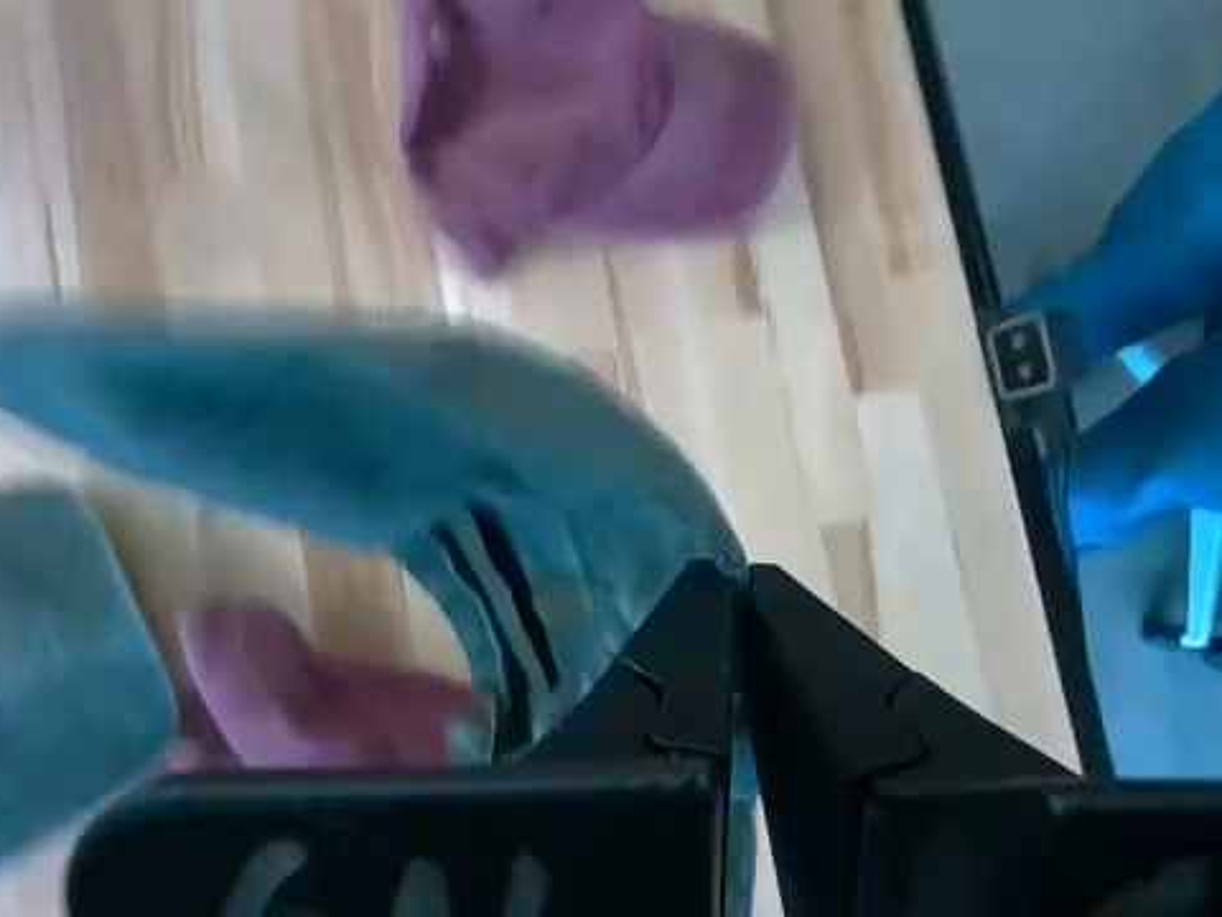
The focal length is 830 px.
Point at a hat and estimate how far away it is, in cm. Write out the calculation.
Position in the image: (599, 113)
Endpoints: (403, 136), (793, 136)
Size in pixels = 793 − 403 = 390 px
Actual size ≈ 21.3 cm
Distance from the camera = focal length × actual size ÷ size in pixels = 830 × 21.3 ÷ 390 = 45.3 cm
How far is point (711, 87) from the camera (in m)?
0.449
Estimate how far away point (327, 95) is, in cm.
44.3
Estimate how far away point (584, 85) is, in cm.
43.6
